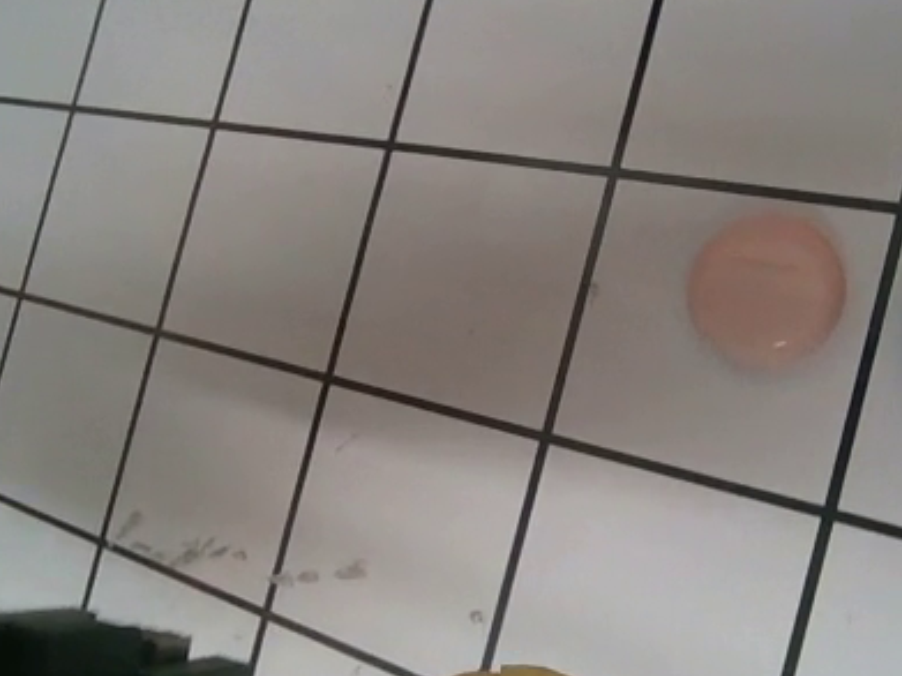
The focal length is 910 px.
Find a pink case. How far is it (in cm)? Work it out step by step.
Location: (760, 289)
Opposite edges: (767, 208), (767, 370)
Size in pixels = 370 - 208 = 162 px
True size ≈ 5.2 cm
Depth = focal length · true size / size in pixels = 910 · 5.2 / 162 = 29.2 cm
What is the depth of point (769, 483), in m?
0.296
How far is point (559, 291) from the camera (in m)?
0.337
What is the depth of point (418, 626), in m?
0.343
